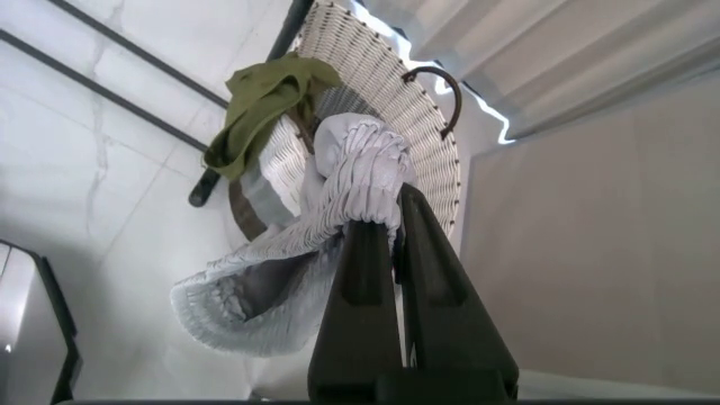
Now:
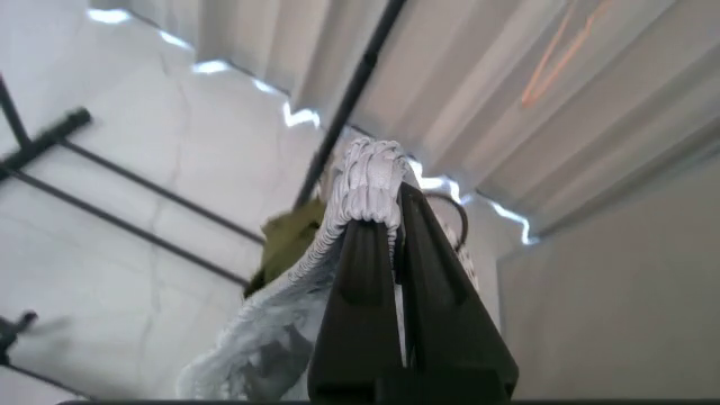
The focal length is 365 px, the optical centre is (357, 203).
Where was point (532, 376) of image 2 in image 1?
[484, 266]
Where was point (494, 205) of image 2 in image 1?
[478, 99]
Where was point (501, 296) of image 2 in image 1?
[469, 190]
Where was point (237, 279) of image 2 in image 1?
[196, 144]
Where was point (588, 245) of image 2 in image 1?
[566, 151]
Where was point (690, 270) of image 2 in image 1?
[659, 184]
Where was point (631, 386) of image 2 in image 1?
[573, 281]
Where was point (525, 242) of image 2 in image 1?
[502, 142]
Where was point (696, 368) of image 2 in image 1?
[636, 270]
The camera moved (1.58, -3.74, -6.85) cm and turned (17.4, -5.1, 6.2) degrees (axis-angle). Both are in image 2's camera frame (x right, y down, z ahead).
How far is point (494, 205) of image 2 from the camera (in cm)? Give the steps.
In image 1: (478, 99)
Lens distortion: small
With the camera's turn undone = (478, 99) rotated by (-17.4, 5.1, -6.2) degrees = (503, 197)
Shift in x = 503 - 494 = 9 px, too small to triangulate
Estimated depth: about 164.4 cm
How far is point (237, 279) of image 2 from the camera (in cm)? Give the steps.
In image 1: (196, 144)
Lens distortion: small
With the camera's turn undone = (196, 144) rotated by (-17.4, 5.1, -6.2) degrees = (234, 271)
Shift in y = 271 - 279 = -8 px, too small to triangulate
Estimated depth: about 101.0 cm
